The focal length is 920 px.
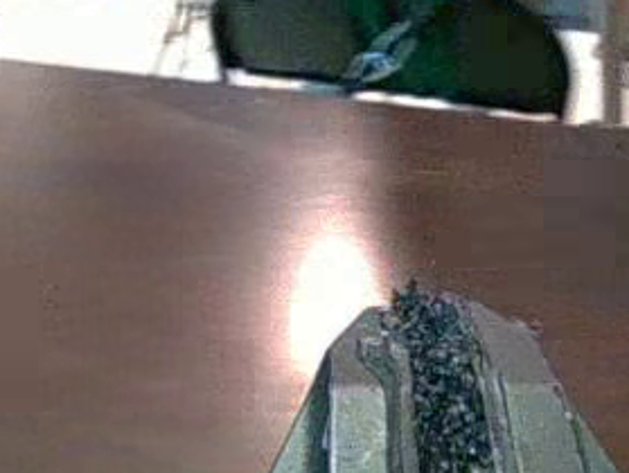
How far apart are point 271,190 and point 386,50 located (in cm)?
47.0

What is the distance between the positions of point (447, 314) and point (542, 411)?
0.02m

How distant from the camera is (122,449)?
339 mm

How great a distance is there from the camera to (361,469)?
0.08m

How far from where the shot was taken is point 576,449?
0.272 ft

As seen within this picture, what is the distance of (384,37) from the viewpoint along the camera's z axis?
96.0 centimetres

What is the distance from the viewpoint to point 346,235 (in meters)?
0.49

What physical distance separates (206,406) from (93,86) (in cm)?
38.4

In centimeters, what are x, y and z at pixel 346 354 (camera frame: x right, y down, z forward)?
(0.3, 1.2, 9.1)

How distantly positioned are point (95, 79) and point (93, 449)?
41.2 cm

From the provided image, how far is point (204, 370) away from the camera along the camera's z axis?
0.38 meters

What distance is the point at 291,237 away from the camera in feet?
1.60

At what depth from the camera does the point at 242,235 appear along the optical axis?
48.8 centimetres

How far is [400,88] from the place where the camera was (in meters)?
1.00

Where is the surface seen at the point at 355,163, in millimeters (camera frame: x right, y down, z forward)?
(26, -46, 578)

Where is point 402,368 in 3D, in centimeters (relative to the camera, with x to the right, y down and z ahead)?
(0.9, 1.3, 9.0)

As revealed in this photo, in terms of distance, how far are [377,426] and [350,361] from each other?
10 millimetres
